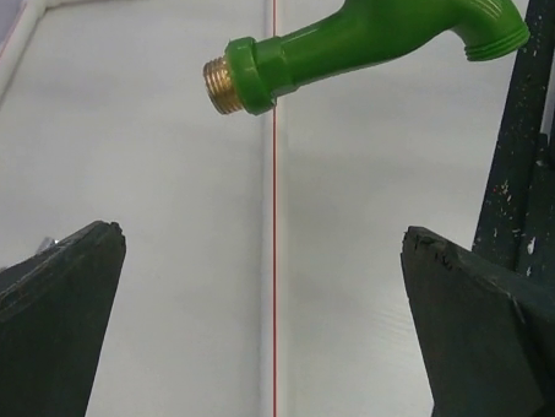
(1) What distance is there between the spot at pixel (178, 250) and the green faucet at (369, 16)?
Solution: roughly 35.2 cm
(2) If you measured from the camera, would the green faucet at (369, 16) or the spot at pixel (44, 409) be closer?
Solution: the spot at pixel (44, 409)
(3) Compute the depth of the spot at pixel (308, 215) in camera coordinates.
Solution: roughly 46.5 cm
